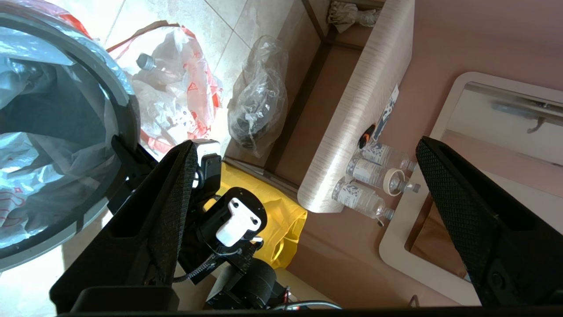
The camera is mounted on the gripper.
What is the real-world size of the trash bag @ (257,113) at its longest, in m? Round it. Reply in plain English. My estimate is 0.36 meters.
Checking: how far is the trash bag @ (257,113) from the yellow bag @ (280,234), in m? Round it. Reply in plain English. That's roughly 0.36 meters.
